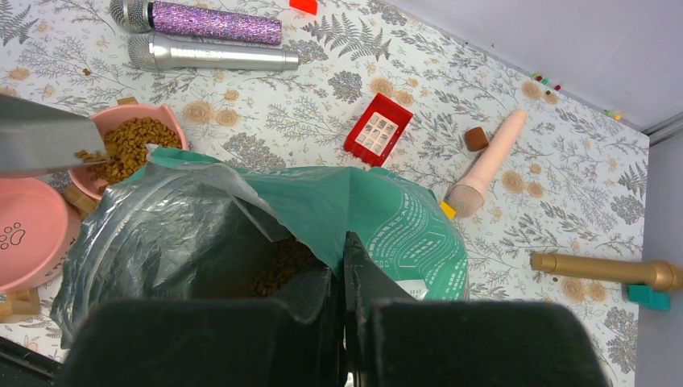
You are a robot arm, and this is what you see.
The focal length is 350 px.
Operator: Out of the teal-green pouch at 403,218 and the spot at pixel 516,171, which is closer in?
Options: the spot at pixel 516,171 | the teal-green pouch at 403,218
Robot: the teal-green pouch at 403,218
